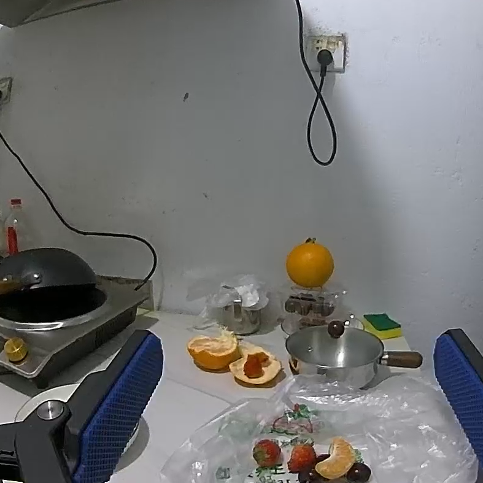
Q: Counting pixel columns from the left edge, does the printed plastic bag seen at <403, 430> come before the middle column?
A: no
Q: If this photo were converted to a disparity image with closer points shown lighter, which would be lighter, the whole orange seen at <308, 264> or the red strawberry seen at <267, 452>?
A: the red strawberry
